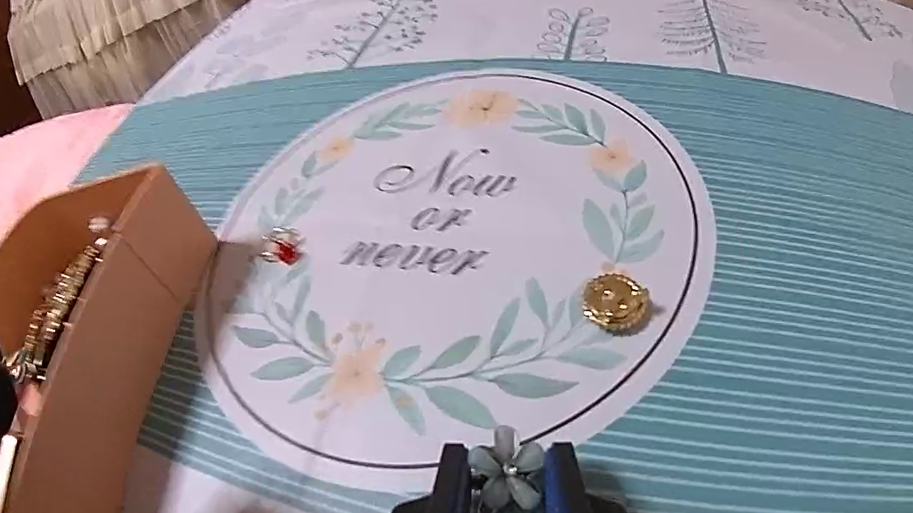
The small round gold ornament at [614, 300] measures 2cm across.
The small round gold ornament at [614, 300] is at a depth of 15cm.
